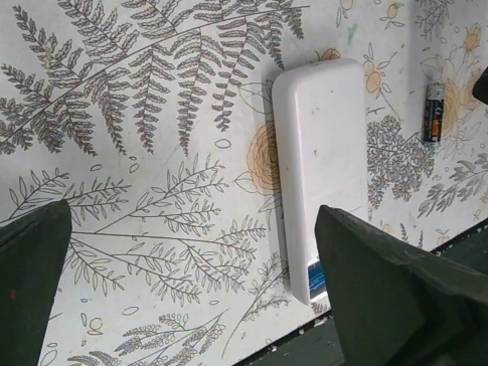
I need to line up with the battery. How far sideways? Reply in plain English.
Should be 15.7 cm to the right.
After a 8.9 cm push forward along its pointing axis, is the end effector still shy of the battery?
yes
